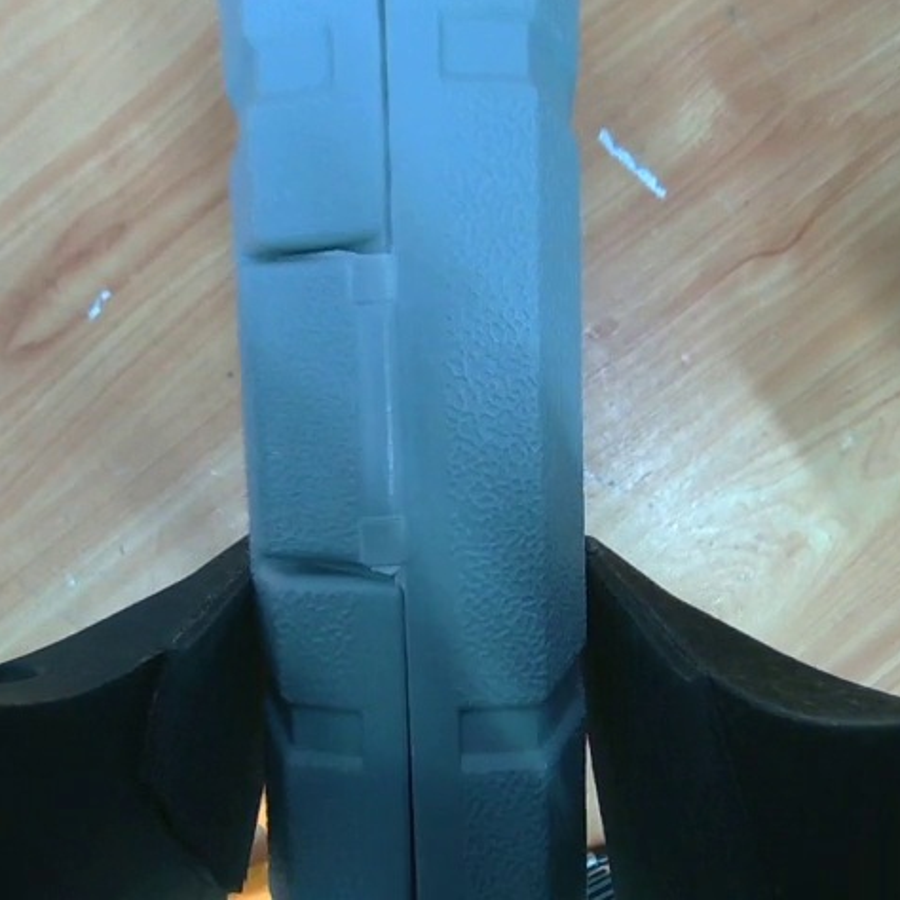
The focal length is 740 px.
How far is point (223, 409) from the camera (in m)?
0.21
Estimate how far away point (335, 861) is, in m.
0.11
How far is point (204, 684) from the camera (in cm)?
8.8
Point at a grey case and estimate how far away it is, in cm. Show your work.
Location: (405, 187)
Edge pixels: (248, 445), (580, 442)
Apparent size = √((580 − 248)² + (445 − 442)²) = 332 px
Physical size ≈ 4.7 cm
Distance = focal length × physical size ÷ apparent size = 740 × 4.7 ÷ 332 = 10.5 cm
